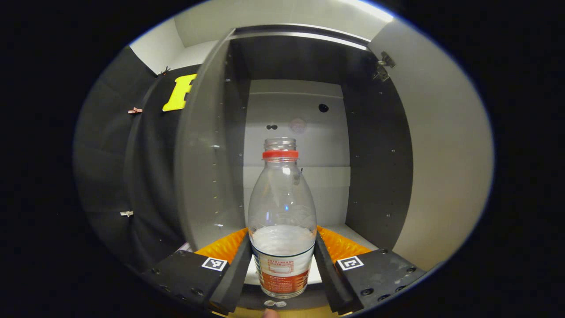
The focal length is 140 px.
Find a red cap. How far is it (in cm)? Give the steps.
Location: (271, 153)
Edges: (262, 154), (298, 154)
Apparent span = 298 - 262 = 36 px
Physical span: about 2.8 cm
Distance = focal length * physical span / apparent span = 140 * 2.8 / 36 = 10.9 cm
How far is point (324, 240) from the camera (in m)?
0.101
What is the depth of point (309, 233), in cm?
9.5
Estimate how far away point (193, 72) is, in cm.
60.6
